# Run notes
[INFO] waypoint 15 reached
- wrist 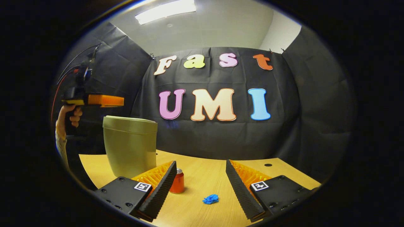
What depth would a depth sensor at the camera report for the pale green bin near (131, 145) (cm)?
24.0 centimetres
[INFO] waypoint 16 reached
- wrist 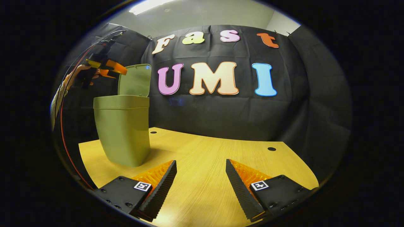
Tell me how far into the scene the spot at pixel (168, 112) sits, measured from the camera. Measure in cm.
82.7 centimetres
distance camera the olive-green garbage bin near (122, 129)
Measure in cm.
22.3 centimetres
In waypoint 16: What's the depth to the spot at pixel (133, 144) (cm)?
25.1 centimetres
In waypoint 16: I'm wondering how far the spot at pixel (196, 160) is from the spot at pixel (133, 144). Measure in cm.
25.3 centimetres
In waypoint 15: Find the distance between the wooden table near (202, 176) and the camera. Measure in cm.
39.9 centimetres
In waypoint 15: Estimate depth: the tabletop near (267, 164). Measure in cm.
46.4 centimetres
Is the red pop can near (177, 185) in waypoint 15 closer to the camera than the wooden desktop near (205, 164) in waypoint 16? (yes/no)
yes
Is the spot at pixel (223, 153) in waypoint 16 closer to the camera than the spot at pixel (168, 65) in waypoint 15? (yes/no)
yes
